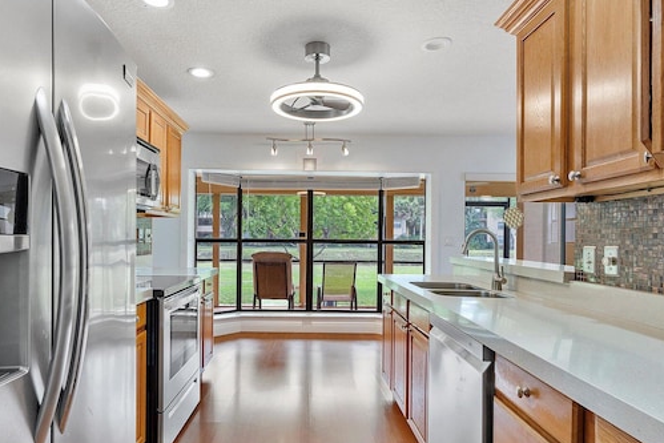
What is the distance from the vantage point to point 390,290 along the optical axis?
3.24 metres

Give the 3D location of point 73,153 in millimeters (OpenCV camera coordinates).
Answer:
(-547, -143, 917)

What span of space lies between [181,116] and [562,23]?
12.1 ft

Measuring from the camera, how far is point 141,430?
2160 mm

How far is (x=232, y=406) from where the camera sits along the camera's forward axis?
9.86ft

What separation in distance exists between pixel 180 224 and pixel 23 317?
14.8 feet

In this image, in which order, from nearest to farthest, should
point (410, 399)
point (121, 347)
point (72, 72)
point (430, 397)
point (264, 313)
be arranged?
point (72, 72)
point (121, 347)
point (430, 397)
point (410, 399)
point (264, 313)

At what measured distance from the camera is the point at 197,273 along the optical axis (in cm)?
329

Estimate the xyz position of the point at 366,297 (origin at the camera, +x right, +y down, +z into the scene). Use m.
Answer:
(0.45, 1.01, 5.97)

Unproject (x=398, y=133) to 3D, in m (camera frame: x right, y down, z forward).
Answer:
(0.77, -1.03, 5.32)

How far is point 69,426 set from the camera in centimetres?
97

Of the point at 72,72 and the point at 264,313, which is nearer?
the point at 72,72

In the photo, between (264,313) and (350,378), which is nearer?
(350,378)

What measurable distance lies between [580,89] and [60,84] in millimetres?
1614

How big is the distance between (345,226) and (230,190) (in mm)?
1560

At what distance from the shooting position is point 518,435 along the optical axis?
1.29 m

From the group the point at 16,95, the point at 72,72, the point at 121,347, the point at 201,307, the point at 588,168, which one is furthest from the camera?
the point at 201,307

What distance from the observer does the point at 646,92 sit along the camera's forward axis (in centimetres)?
128

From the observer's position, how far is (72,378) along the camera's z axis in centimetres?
89

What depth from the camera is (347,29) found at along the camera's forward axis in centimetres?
264

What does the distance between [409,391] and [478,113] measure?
2.94 m

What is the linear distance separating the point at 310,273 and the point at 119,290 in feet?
15.3

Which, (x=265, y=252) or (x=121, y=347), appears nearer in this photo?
(x=121, y=347)
